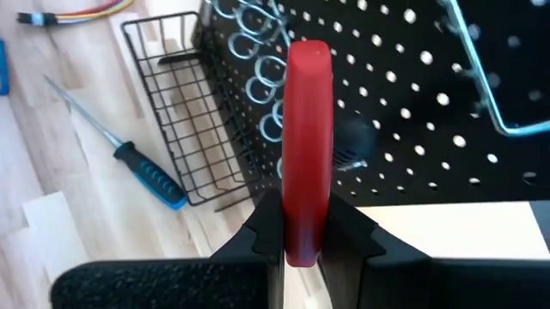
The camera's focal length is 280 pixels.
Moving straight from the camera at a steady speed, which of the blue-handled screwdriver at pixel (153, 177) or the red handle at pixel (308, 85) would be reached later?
The blue-handled screwdriver
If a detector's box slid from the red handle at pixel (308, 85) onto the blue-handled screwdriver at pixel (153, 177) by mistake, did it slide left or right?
Left
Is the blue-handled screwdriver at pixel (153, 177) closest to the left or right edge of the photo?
Left
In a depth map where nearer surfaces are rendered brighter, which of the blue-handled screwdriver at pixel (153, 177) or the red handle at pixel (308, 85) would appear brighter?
The red handle
